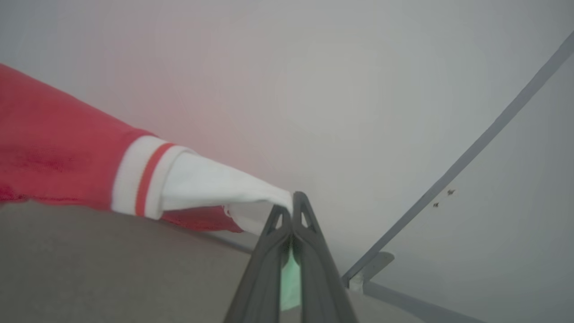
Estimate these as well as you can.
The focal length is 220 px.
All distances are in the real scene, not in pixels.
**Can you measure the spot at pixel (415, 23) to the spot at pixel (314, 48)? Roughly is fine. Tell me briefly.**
I get 4 inches.

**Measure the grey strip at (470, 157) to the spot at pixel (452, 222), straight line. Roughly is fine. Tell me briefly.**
It's about 6 inches.

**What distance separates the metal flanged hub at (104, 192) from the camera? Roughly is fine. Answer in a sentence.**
I don't see the metal flanged hub anywhere in the frame.

